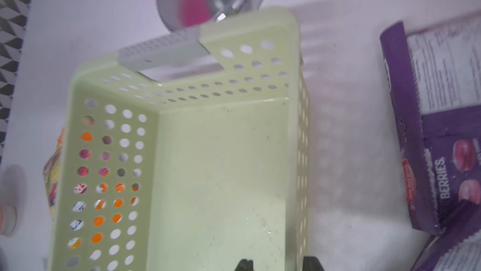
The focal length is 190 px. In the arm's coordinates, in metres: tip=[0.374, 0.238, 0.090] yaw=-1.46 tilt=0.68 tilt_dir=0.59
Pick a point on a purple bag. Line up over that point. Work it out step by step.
Purple bag: pixel (454, 66)
Where the gripper would land: (295, 228)
Gap right in the image ~ 0.112 m
Gap up in the image ~ 0.109 m
Image right, in the arm's axes = (cos(yaw), sin(yaw)) = (cos(-1.46), sin(-1.46)) = (0.111, -0.994)
Image up, in the arm's axes = (-sin(yaw), cos(yaw)) = (0.994, 0.111)
Move = gap right * image right + gap up * image up = 0.112 * (0.111, -0.994) + 0.109 * (0.994, 0.111) = (0.121, -0.099) m
New position = tip + move = (0.374, 0.238) + (0.121, -0.099) = (0.495, 0.139) m
Distance to move = sqrt(0.121**2 + (-0.099)**2) = 0.156 m
Already lined up (within 0.02 m)? 0.156 >= 0.02, so no
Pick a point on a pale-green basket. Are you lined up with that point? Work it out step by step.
Pale-green basket: pixel (203, 140)
Where the gripper would land: (295, 228)
Gap right in the image ~ -0.097 m
Gap up in the image ~ 0.079 m
Image right, in the arm's axes = (cos(yaw), sin(yaw)) = (cos(-1.46), sin(-1.46)) = (0.111, -0.994)
Image up, in the arm's axes = (-sin(yaw), cos(yaw)) = (0.994, 0.111)
Move = gap right * image right + gap up * image up = -0.097 * (0.111, -0.994) + 0.079 * (0.994, 0.111) = (0.068, 0.105) m
New position = tip + move = (0.374, 0.238) + (0.068, 0.105) = (0.442, 0.343) m
Distance to move = sqrt(0.068**2 + 0.105**2) = 0.125 m
Lined up (within 0.02 m)? 0.125 >= 0.02, so no
